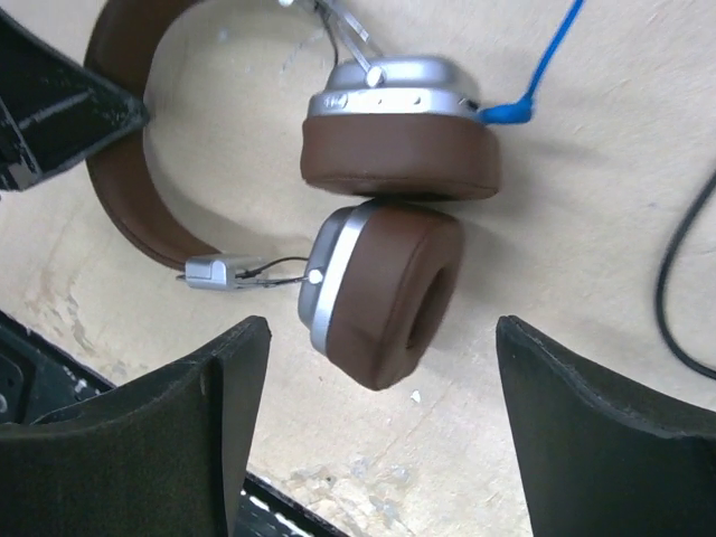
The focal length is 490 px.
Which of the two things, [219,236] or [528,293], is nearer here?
[528,293]

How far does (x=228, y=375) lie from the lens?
0.368ft

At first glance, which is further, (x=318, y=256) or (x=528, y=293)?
(x=528, y=293)

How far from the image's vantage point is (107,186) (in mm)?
262

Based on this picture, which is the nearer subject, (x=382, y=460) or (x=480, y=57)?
(x=480, y=57)

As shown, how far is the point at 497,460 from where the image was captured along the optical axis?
0.762ft

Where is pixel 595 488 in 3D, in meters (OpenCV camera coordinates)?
(0.040, 0.037, 0.078)

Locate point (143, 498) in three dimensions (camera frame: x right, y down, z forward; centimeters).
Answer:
(-3.3, 3.5, 7.5)

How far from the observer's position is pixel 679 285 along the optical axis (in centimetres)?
19.3

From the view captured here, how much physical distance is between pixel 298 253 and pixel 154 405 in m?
0.179

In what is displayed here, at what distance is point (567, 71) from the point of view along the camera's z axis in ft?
0.651

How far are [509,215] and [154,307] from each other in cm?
21.4

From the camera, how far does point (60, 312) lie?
0.332 m

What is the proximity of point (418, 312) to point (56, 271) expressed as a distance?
10.22 inches

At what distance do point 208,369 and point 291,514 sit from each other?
0.217 metres

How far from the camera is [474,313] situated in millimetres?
227

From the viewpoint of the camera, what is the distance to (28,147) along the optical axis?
8.10 inches
